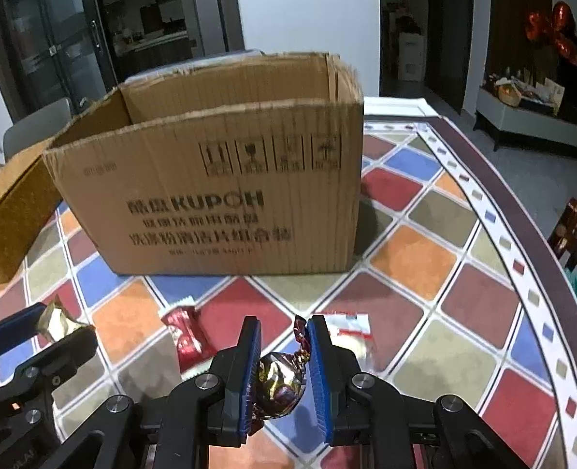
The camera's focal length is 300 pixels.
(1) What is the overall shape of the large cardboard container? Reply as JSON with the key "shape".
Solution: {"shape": "rectangular box"}
(2) is the surface at (509, 196) further away than 14 centimeters from cam
Solution: Yes.
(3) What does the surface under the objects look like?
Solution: It is a tabletop with a colourful pattern of diamond-shaped tiles.
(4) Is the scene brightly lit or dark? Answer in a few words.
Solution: Brightly lit
